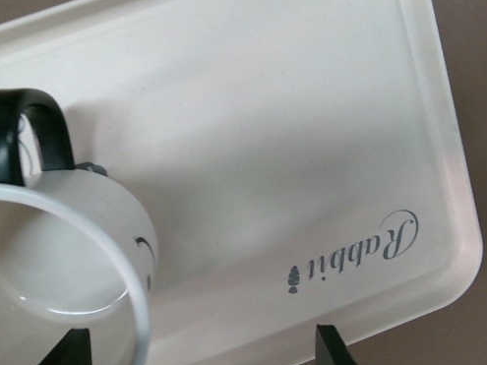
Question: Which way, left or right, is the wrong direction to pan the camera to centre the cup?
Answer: right

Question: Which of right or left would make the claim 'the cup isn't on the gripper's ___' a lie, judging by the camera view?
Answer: left

